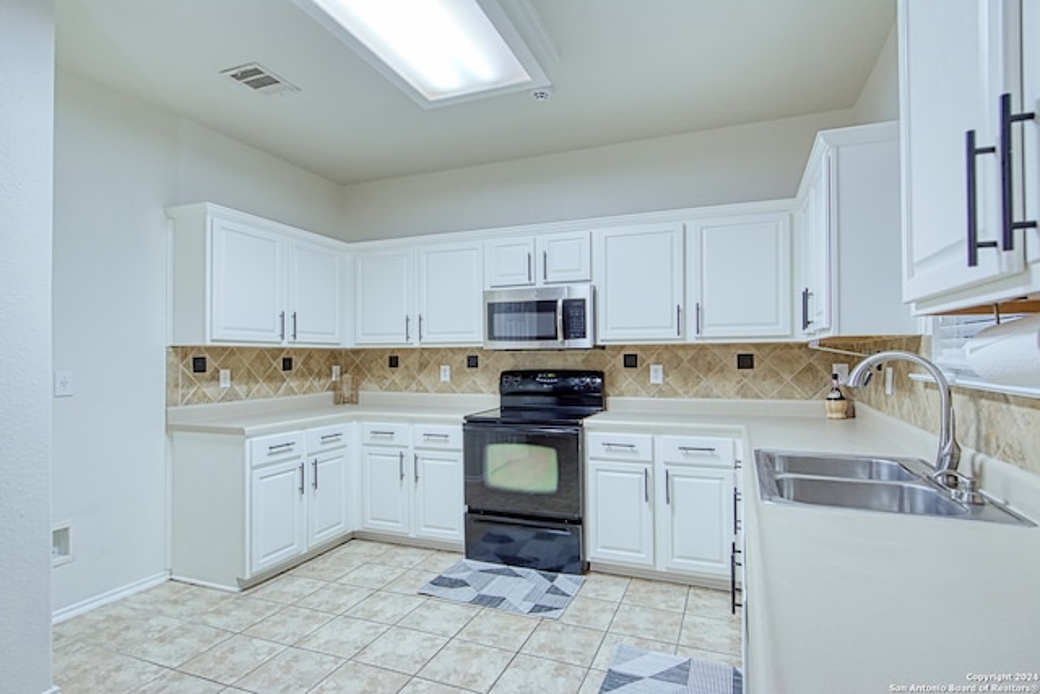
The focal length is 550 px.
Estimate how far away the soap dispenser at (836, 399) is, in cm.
300.8
